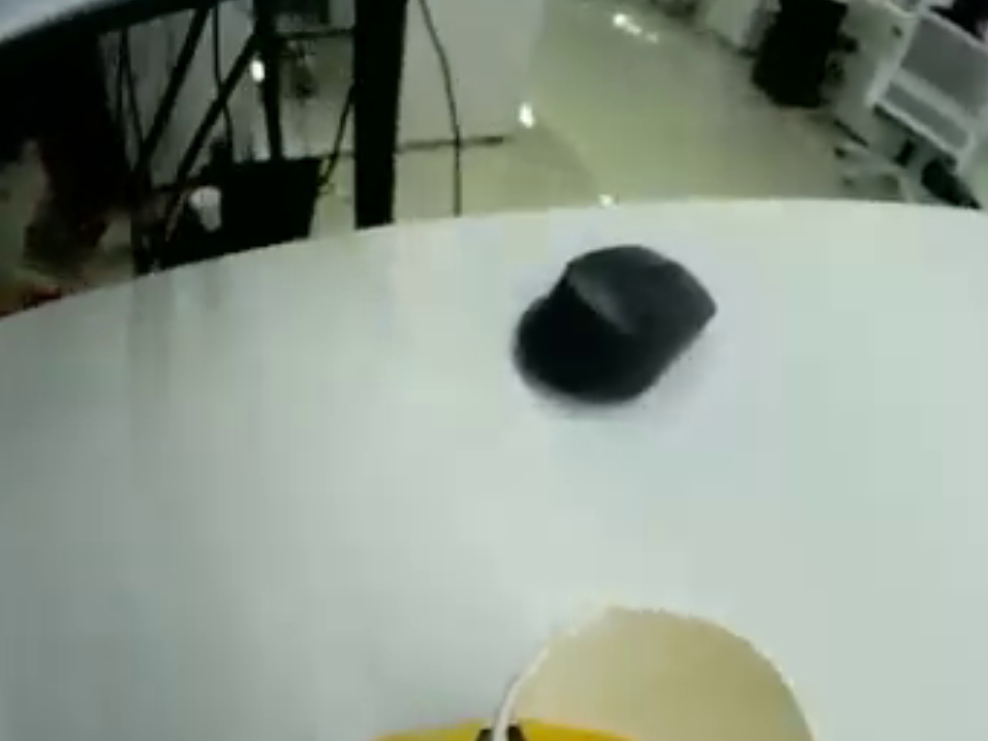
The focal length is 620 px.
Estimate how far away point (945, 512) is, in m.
0.25
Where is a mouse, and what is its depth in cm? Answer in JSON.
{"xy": [614, 324], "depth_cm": 23.2}
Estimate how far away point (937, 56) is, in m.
1.59
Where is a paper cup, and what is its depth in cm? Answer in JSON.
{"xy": [690, 736], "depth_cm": 10.7}
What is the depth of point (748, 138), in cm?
215.6
